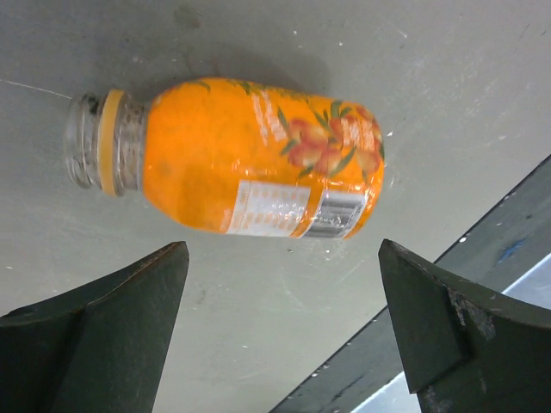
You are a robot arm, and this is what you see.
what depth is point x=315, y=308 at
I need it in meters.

Roughly 0.283 m.

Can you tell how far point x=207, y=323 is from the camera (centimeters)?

Maybe 25.6 cm.

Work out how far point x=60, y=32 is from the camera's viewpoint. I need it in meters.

Roughly 0.127 m.

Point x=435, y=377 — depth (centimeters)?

Roughly 9.4 cm.

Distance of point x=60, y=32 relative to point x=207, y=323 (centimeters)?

Estimated: 20.4 cm.

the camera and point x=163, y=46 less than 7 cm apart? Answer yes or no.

No

